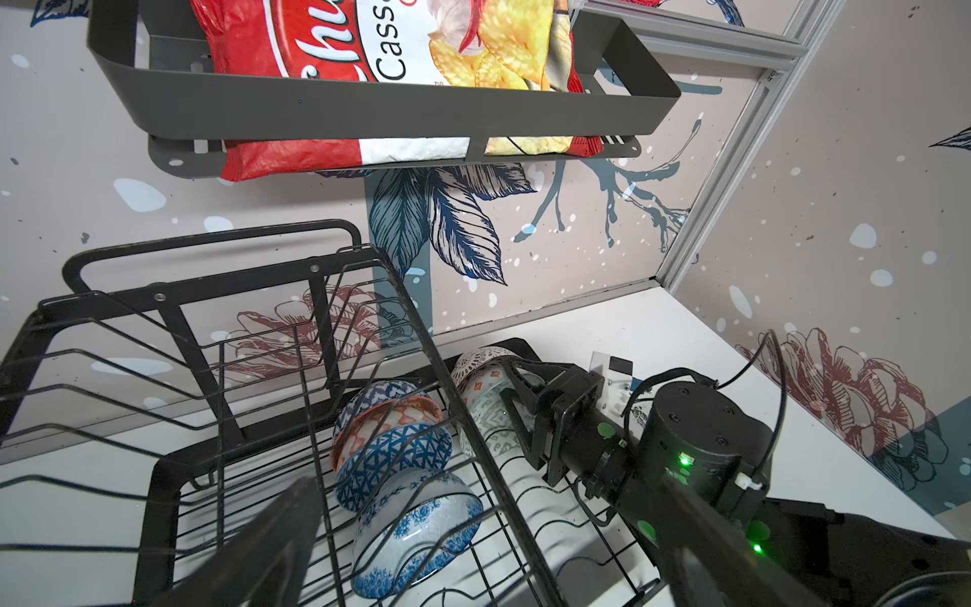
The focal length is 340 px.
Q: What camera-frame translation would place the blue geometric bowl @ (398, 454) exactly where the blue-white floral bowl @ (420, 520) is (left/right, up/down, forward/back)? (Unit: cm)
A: right: 2.4 cm, down: 3.8 cm, back: 2.7 cm
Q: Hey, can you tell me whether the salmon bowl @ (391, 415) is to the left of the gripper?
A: yes
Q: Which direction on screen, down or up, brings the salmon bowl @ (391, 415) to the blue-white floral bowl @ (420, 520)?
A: down
